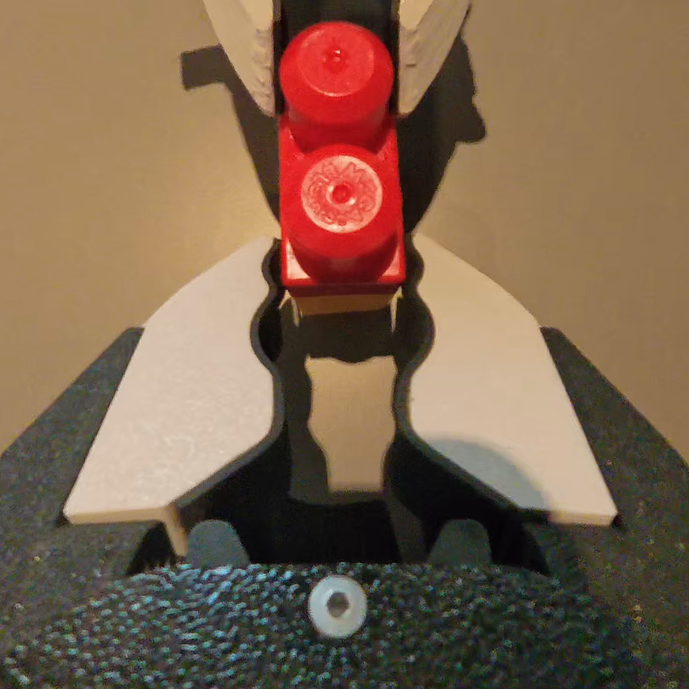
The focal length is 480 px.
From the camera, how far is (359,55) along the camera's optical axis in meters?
0.101

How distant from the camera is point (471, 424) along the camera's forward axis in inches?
2.98

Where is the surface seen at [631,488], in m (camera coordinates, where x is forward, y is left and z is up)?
(0.067, -0.039, -0.019)

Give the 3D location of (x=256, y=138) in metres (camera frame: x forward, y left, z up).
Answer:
(0.184, 0.035, 0.084)

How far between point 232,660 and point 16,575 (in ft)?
0.095

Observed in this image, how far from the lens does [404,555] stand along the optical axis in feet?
0.573

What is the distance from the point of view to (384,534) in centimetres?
17.5

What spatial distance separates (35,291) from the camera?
0.581 ft

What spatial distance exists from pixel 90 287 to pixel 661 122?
0.240 meters

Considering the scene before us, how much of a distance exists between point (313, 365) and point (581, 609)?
132 mm

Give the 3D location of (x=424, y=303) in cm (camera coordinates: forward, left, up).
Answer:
(9.8, -1.7, 0.9)

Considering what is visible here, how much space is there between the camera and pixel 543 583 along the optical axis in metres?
0.055

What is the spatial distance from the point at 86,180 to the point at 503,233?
16.6 centimetres

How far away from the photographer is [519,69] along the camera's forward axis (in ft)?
0.621

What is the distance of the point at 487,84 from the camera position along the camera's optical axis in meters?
0.188

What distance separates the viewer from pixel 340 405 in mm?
178

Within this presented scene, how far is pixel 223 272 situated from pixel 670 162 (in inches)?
7.51
